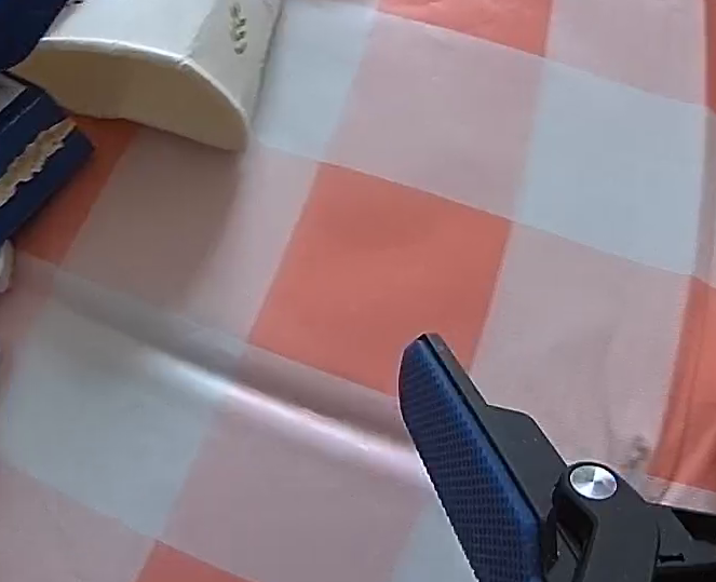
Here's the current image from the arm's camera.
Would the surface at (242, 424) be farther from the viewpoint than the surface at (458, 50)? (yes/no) No
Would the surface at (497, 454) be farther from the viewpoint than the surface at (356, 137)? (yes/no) No
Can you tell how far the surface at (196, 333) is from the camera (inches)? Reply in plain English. The depth of the surface at (196, 333) is 6.6 in.
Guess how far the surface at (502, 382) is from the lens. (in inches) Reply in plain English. Relative to the camera, the surface at (502, 382) sits at a depth of 6.6 in.
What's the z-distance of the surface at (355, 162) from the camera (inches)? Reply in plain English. Looking through the camera, the surface at (355, 162) is about 7.3 in away.
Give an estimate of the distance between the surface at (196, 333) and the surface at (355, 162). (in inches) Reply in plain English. The 3D distance between the surface at (196, 333) and the surface at (355, 162) comes to 2.5 in.
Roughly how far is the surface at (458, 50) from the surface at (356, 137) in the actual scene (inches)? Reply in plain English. The vector from the surface at (458, 50) to the surface at (356, 137) has a length of 1.8 in.
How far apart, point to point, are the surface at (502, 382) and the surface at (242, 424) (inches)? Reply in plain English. Measured point to point, the surface at (502, 382) and the surface at (242, 424) are 2.6 in apart.
